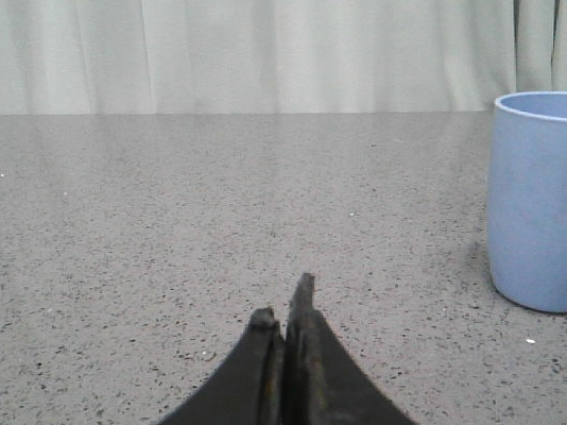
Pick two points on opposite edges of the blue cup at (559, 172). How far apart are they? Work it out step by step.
True span ≈ 12.1 cm
Edge pixels: (559, 91), (559, 311)
Span in the image = 311 - 91 = 220 px
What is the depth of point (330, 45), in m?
0.73
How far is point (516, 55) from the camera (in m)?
0.73
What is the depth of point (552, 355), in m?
0.25
